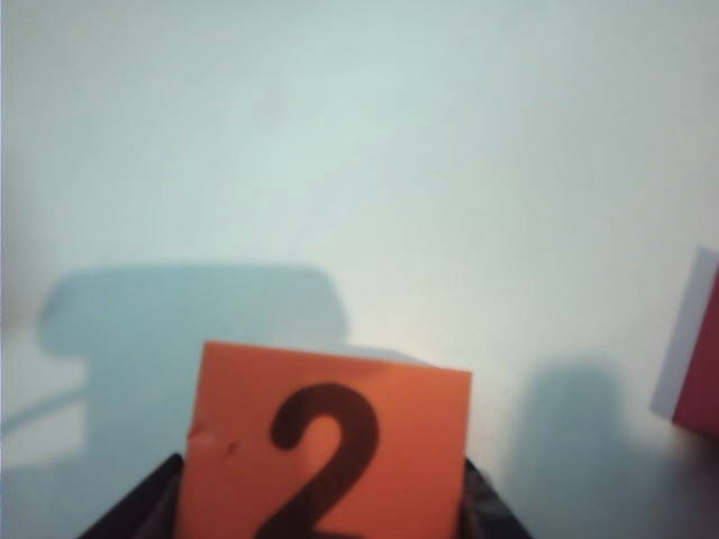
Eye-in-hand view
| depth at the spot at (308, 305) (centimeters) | 14.8 |
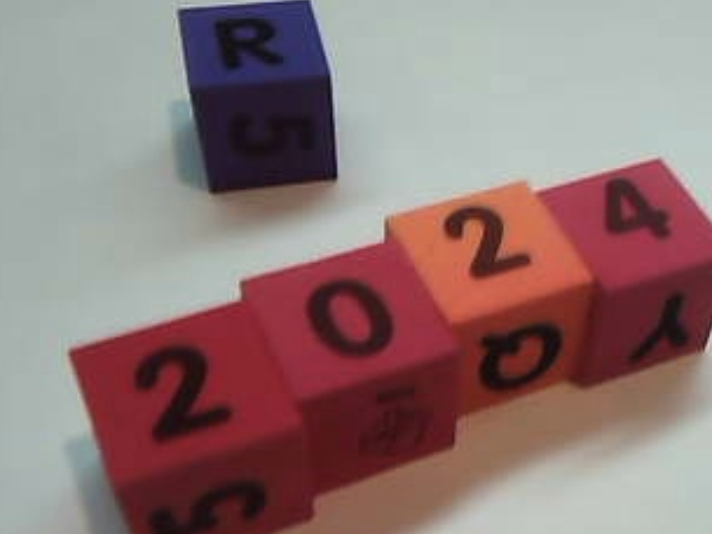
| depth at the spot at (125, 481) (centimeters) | 27.9 |
